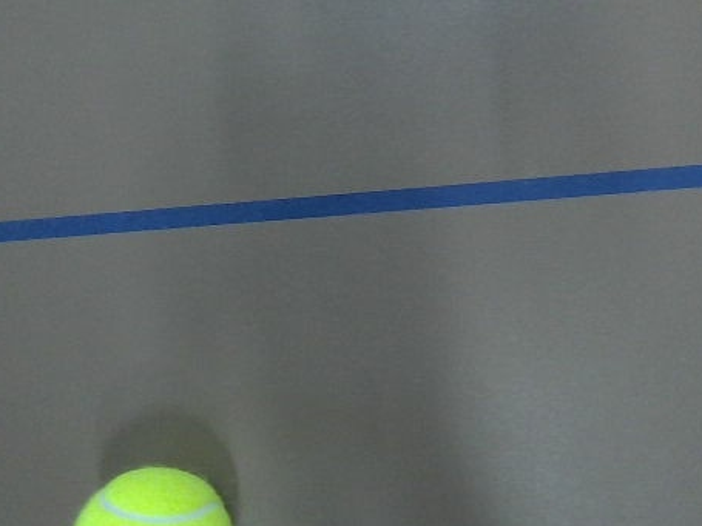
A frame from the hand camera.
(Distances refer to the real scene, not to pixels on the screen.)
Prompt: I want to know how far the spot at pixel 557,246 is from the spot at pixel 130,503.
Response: About 8.5 inches

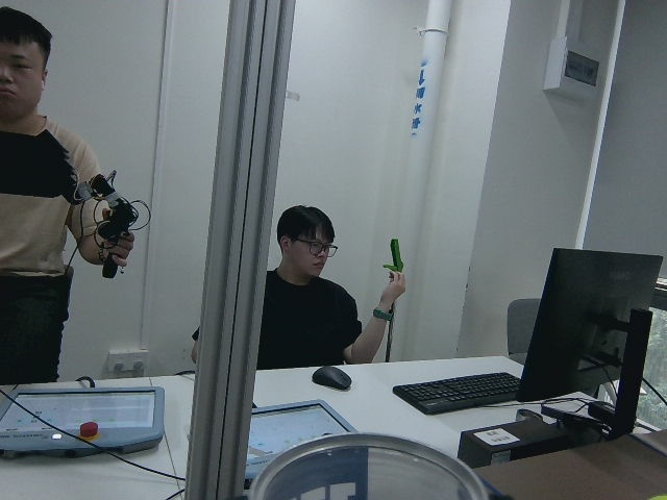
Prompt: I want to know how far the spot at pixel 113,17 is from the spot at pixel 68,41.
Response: About 8.7 inches

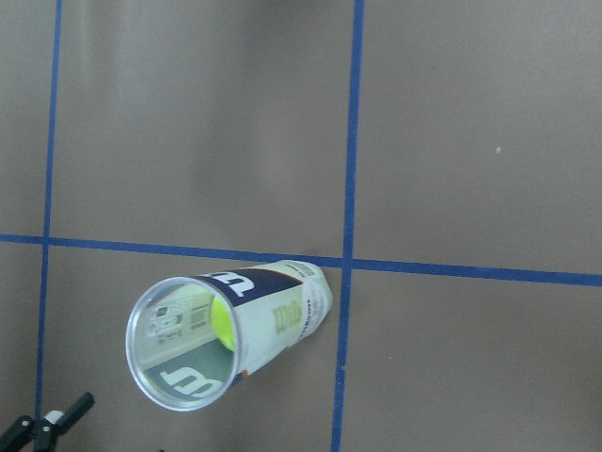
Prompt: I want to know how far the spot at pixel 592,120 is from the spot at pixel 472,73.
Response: About 4.3 inches

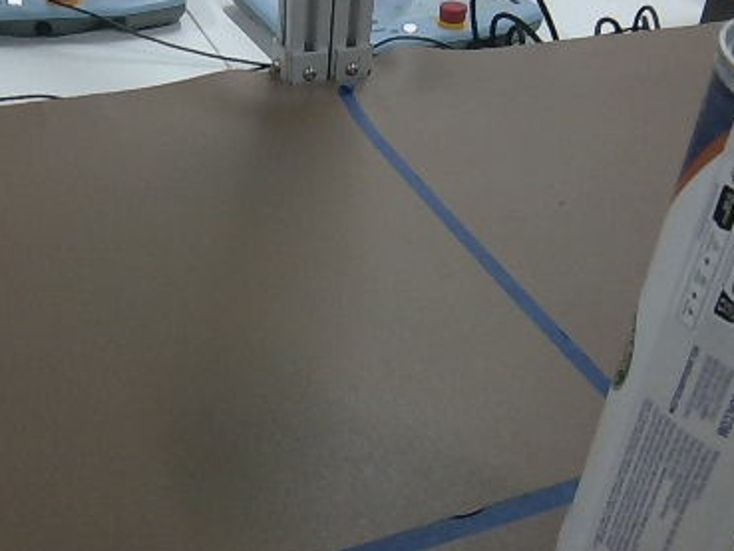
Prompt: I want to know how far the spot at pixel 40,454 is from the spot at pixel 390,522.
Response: About 5.6 inches

